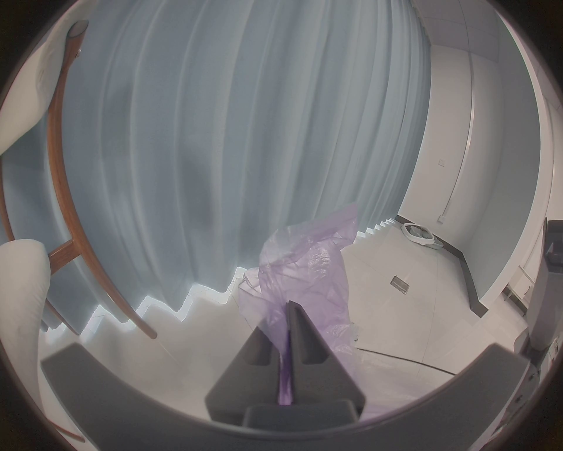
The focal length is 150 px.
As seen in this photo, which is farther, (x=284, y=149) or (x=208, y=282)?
(x=208, y=282)

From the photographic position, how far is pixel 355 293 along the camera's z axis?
0.658m

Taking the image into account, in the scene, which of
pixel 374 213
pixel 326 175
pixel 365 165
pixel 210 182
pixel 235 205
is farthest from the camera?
pixel 374 213

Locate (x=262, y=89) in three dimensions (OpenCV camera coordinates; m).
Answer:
(-0.052, -0.374, 0.333)

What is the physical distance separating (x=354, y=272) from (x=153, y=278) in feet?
3.016

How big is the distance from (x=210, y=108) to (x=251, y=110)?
138 millimetres

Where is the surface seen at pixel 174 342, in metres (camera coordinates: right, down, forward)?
(-0.331, 0.363, 0.340)

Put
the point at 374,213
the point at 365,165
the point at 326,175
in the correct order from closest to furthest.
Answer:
the point at 326,175 → the point at 365,165 → the point at 374,213

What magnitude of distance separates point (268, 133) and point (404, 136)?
46.58 inches

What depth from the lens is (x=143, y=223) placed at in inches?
10.65

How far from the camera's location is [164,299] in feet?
1.263

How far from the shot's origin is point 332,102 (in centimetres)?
43.1

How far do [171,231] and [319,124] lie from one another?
591 mm

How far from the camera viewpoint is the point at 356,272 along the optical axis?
800mm

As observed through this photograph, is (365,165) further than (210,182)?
Yes

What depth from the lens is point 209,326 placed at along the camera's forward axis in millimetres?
424

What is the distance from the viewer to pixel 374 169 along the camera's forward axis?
81.0 cm

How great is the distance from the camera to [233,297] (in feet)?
1.802

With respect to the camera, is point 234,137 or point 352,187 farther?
point 352,187

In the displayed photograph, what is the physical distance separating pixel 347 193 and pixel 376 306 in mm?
589

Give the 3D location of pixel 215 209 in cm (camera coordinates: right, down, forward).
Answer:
(-16.2, -3.9, 36.1)

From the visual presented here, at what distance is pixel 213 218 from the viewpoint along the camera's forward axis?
14.70 inches

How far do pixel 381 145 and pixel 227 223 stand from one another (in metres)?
0.925
